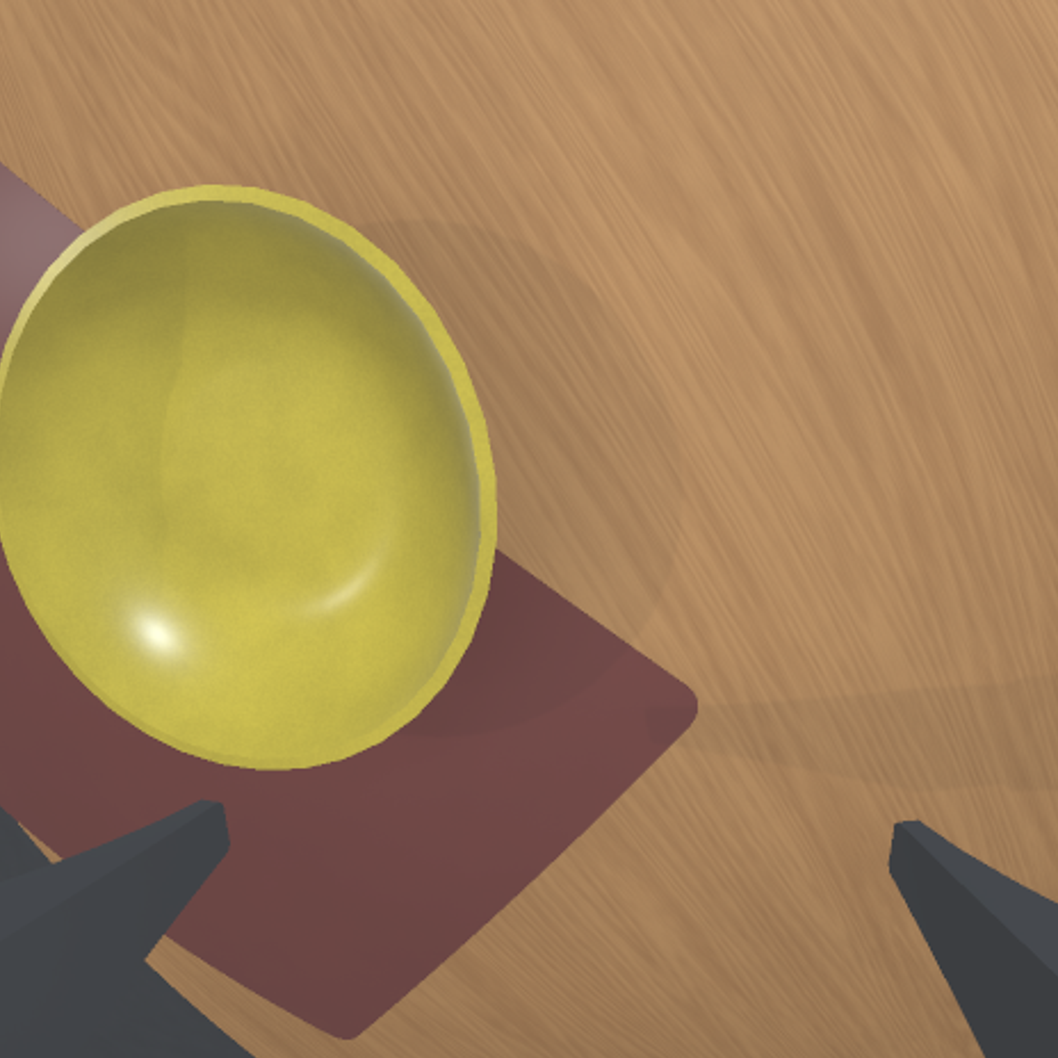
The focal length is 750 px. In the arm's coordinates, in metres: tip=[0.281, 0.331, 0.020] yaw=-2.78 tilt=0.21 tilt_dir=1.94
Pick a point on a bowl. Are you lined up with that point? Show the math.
Bowl: at (242, 477)
Going straight down, the gripper lands at: (572, 646)
Error right in the picture ≈ -0.078 m
Error up in the picture ≈ 0.043 m
Picture right, in the arm's axes = (cos(yaw), sin(yaw)) = (cos(-2.78), sin(-2.78)) = (-0.935, -0.354)
Picture up, in the arm's axes = (-sin(yaw), cos(yaw)) = (0.354, -0.935)
Move = error right × picture right + error up × picture up = -0.078 × (-0.935, -0.354) + 0.043 × (0.354, -0.935) = (0.088, -0.013) m
New position = tip + move = (0.281, 0.331) + (0.088, -0.013) = (0.369, 0.318) m
Length of the move = √(0.088² + (-0.013)²) = 0.089 m
Lined up (within 0.02 m)? 0.089 ≥ 0.02, so no
